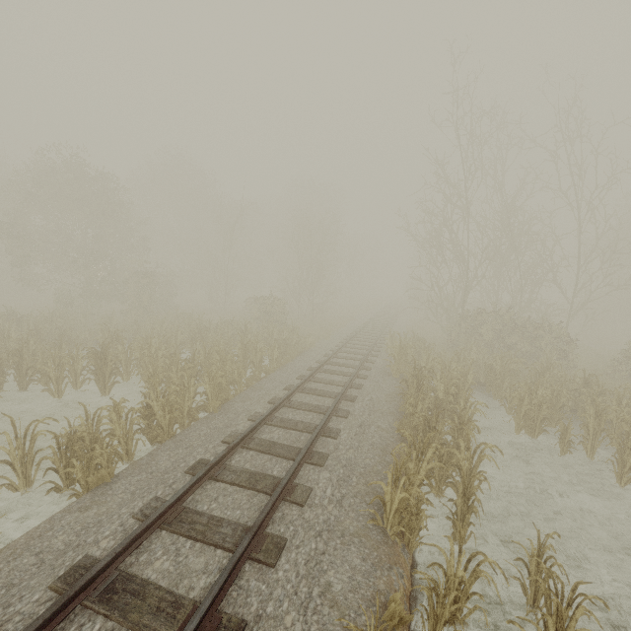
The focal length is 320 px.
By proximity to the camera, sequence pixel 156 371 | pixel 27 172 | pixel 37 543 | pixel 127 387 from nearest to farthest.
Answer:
pixel 37 543 < pixel 156 371 < pixel 127 387 < pixel 27 172

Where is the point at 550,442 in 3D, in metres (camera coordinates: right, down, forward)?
(7.40, 3.99, 9.93)

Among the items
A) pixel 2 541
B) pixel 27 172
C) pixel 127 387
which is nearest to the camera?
pixel 2 541

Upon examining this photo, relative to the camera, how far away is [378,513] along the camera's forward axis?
574 cm

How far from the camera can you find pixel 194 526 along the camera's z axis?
491cm

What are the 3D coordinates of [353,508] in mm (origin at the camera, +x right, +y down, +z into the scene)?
(695, 3530, 5777)

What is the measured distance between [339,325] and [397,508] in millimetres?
21201

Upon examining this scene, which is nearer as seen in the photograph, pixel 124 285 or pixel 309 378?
pixel 309 378

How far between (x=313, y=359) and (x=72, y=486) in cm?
989

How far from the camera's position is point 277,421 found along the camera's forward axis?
8.48 m

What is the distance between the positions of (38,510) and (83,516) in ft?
7.16

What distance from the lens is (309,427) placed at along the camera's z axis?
8.26 meters

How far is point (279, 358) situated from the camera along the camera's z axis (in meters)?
15.9

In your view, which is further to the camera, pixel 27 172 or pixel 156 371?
pixel 27 172

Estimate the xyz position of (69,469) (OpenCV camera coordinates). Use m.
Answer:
(-4.74, 2.97, 6.07)

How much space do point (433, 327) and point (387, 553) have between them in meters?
25.4

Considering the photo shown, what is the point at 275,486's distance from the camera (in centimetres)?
592

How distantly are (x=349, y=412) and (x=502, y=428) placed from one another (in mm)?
5586

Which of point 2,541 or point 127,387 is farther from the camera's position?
point 127,387

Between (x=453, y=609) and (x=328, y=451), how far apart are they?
3.60 m

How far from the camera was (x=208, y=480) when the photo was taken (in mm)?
6074

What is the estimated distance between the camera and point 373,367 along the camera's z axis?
46.5ft

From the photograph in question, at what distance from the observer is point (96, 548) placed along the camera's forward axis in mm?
4500
